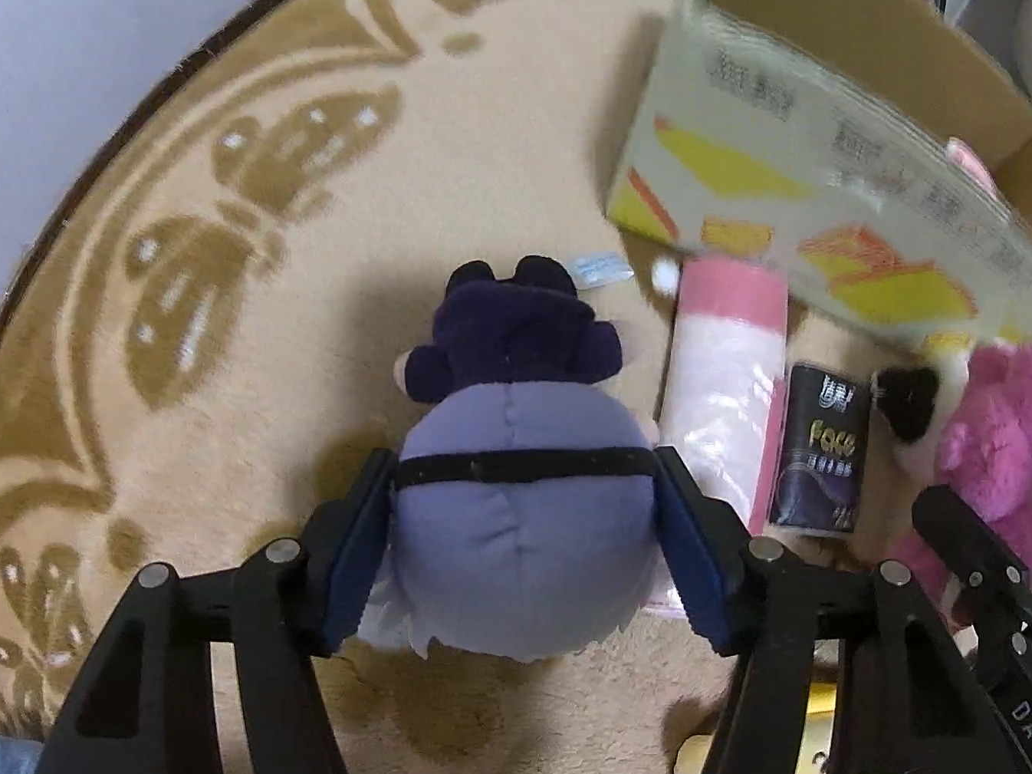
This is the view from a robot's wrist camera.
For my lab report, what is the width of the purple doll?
6 centimeters

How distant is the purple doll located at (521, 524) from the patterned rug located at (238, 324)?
I'd say 15 centimeters.

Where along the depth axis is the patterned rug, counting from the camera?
It's roughly 17 centimeters from the lens.

